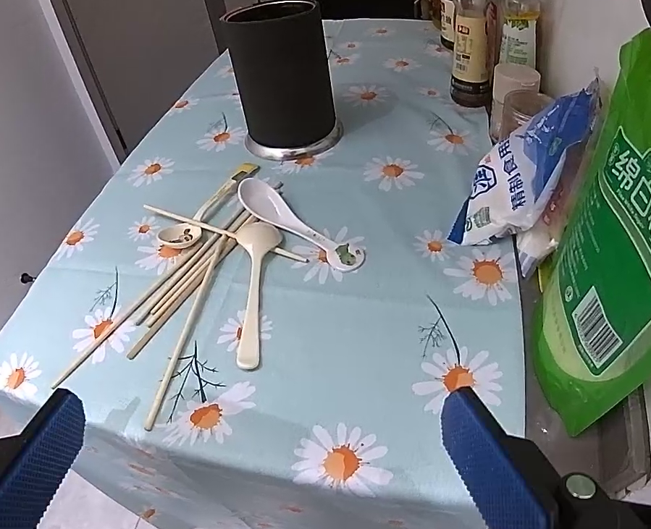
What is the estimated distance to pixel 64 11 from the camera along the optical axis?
135.2 centimetres

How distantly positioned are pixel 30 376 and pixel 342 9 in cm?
127.3

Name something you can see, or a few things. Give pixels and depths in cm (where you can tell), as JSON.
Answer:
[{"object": "green sugar bag", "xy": [649, 240]}, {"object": "blue-white salt bag", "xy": [526, 175], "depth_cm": 35.2}, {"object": "tall black utensil holder", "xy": [282, 70], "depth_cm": 42.9}, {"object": "daisy-print tablecloth", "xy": [374, 341], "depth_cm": 32.5}]

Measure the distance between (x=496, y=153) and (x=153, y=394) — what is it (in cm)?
36.1

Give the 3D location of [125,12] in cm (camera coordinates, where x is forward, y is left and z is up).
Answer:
(136.8, 72.2, 97.1)

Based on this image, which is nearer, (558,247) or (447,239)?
(558,247)

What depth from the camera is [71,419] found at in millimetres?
94

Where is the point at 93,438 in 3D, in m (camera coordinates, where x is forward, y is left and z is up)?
(0.317, 0.191, -0.148)

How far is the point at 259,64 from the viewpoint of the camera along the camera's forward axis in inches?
16.64

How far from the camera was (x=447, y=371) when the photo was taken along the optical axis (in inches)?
11.87

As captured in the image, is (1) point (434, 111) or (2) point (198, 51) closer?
(1) point (434, 111)

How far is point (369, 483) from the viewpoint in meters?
0.25

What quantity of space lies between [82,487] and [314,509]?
1.16m

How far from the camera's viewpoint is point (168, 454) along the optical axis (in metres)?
0.28

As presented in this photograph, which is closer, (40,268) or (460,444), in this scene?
(460,444)

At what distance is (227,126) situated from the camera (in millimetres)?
574

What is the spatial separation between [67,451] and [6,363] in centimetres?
33.6

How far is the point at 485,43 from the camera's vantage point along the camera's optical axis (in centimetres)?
48.7
